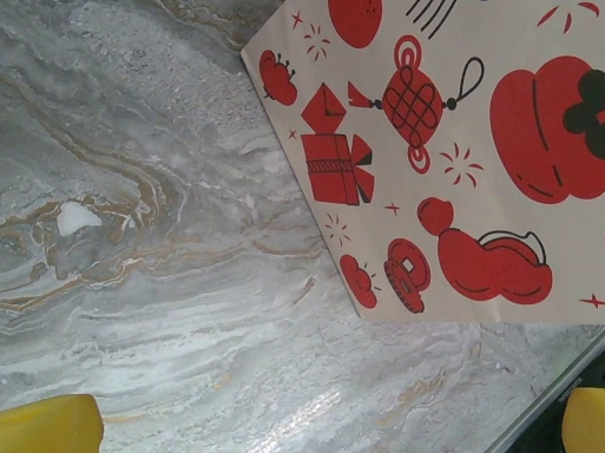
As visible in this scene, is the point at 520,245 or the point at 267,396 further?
the point at 267,396

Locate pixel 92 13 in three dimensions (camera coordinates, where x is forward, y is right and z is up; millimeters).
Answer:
(284, -125, 127)

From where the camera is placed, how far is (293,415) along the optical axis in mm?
302

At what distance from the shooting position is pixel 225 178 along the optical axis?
30.7cm

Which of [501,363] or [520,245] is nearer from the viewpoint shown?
[520,245]

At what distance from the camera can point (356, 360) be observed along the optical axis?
1.092 ft

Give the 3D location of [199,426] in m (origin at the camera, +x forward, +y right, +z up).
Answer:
(0.273, -0.061, -0.119)

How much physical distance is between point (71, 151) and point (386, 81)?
178 millimetres

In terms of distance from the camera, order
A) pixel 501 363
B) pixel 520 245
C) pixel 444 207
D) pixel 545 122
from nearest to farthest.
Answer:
1. pixel 545 122
2. pixel 520 245
3. pixel 444 207
4. pixel 501 363

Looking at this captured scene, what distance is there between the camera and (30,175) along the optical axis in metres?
0.254

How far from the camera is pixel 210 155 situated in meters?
0.305

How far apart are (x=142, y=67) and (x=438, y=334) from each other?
11.55 inches

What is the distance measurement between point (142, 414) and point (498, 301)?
0.674 feet

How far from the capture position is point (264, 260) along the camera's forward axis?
311 millimetres

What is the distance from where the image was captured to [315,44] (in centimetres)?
26.6

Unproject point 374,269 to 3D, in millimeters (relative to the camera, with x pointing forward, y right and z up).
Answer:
(305, 48, -29)

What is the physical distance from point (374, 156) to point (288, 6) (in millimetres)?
101

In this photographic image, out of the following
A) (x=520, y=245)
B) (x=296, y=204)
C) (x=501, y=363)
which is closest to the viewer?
(x=520, y=245)

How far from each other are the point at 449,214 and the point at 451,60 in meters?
0.076

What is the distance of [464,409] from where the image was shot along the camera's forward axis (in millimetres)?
375

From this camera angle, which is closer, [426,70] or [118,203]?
[426,70]

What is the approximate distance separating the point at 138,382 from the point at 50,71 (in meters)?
0.182

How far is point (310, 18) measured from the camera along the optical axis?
0.261 meters
